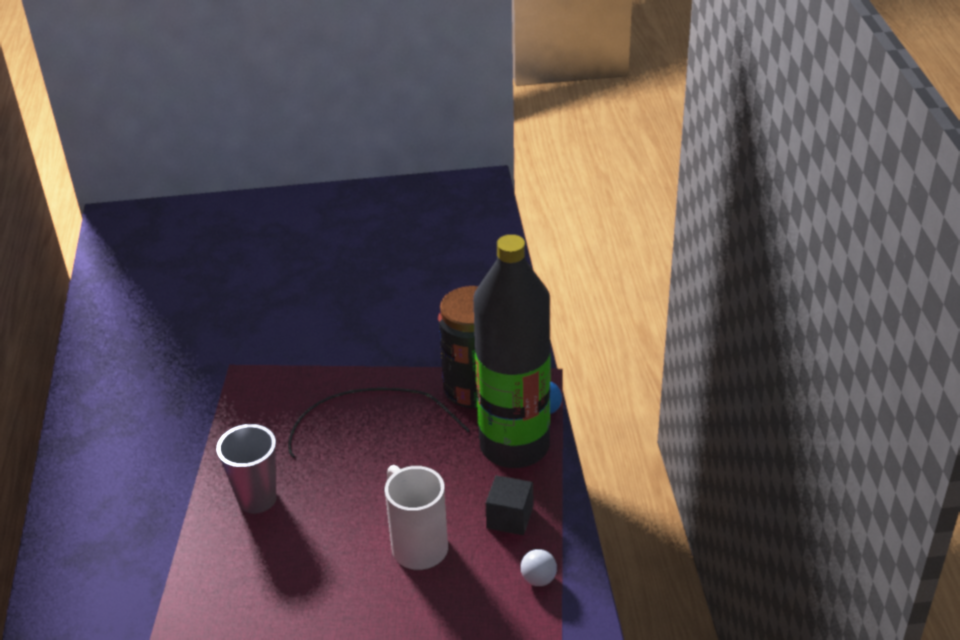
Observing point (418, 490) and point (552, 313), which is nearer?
point (418, 490)

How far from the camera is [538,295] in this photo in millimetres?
1473

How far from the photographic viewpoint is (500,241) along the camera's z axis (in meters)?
1.451

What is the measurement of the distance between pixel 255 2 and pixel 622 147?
167.7 cm

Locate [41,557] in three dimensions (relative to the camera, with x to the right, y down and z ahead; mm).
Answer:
(-508, 275, 1531)

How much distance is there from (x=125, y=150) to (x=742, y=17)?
942 millimetres

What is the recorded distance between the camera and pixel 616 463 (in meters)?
2.571

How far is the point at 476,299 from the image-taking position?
58.66 inches

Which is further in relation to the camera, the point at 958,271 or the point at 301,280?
the point at 301,280

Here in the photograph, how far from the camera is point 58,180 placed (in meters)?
3.385

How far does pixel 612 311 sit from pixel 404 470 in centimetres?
150.0

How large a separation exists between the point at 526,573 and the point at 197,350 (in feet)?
1.980

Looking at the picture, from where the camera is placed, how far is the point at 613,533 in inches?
95.94

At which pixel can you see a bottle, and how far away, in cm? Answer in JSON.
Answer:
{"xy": [513, 359], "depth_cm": 150.0}

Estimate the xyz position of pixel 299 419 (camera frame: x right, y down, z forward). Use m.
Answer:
(-0.230, 0.127, 1.687)

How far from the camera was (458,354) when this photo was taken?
1.636 m

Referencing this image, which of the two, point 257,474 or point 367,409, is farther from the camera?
point 367,409

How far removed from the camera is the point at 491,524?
60.46 inches

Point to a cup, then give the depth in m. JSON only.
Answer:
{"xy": [251, 477], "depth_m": 1.523}
